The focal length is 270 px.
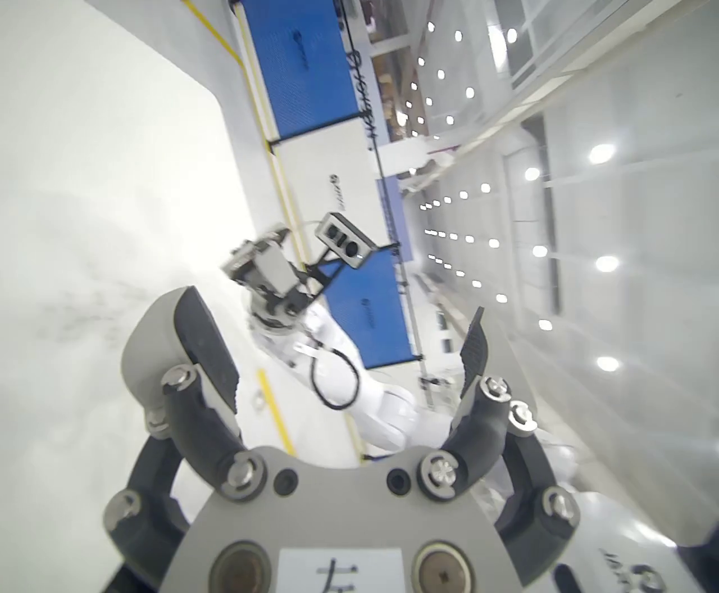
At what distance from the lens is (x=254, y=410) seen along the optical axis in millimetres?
1713

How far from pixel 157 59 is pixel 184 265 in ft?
1.119

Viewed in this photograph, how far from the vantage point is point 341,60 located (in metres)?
2.520

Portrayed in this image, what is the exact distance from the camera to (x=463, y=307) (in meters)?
6.893

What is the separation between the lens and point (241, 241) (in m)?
0.580

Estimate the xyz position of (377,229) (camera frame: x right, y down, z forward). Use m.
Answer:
(0.309, -0.744, 2.979)

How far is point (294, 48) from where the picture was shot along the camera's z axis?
2.502 metres

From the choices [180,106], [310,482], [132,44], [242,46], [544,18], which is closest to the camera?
[310,482]

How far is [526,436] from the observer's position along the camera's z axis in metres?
0.076

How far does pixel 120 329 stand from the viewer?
0.277 meters

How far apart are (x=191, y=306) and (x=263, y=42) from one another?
3.560 metres

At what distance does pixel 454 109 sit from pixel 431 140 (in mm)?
708

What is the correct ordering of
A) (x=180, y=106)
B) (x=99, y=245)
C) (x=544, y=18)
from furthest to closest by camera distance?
(x=544, y=18) > (x=180, y=106) > (x=99, y=245)

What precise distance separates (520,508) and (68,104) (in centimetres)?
46.7

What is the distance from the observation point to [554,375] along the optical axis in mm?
4883

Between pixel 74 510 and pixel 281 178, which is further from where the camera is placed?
pixel 281 178

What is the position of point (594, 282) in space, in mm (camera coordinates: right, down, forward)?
(3579, -210, 3775)

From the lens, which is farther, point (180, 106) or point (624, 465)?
point (624, 465)

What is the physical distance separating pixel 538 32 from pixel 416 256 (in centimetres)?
470.9

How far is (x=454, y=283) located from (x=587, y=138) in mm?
4313

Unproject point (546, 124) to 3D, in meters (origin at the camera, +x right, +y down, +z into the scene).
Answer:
(2.924, -2.556, 3.798)

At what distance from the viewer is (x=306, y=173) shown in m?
2.880

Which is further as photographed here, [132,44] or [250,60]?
[250,60]
